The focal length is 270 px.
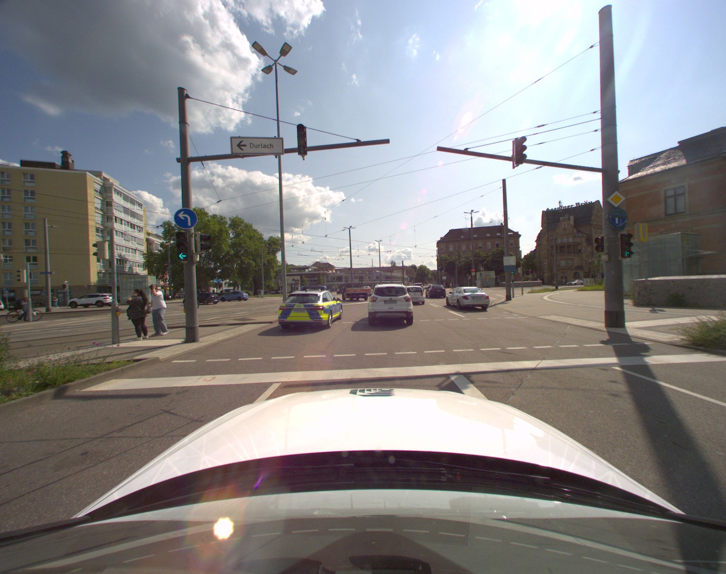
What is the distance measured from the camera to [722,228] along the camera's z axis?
2231 centimetres

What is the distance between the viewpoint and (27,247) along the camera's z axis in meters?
45.0

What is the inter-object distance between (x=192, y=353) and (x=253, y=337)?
201 cm

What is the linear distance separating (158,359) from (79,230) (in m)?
62.3

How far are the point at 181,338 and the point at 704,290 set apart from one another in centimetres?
2144

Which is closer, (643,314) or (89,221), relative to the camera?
(643,314)

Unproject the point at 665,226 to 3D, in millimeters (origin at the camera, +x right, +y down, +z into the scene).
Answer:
(27496, -5351, 25138)

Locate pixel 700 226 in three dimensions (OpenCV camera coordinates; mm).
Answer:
(28559, -4991, 23306)

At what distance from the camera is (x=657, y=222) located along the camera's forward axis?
2552 centimetres

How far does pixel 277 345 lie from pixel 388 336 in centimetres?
328

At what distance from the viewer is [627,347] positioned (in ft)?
21.3

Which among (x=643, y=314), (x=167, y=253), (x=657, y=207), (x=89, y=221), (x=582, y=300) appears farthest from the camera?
(x=167, y=253)

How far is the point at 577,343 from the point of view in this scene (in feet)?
23.0

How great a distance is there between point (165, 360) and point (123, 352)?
2.18 metres

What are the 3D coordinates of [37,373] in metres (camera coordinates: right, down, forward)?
(-5.71, 1.50, 4.70)

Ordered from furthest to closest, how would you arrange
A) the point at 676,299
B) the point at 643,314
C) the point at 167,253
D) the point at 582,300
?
the point at 167,253
the point at 582,300
the point at 676,299
the point at 643,314

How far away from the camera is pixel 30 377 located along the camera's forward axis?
14.2 feet

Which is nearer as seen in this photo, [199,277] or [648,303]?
[648,303]

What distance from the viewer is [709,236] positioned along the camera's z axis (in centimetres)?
2290

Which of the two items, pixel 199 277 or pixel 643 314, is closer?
pixel 643 314

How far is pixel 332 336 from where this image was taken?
8478 millimetres

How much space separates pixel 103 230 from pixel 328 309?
64615mm

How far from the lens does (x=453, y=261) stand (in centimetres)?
7999
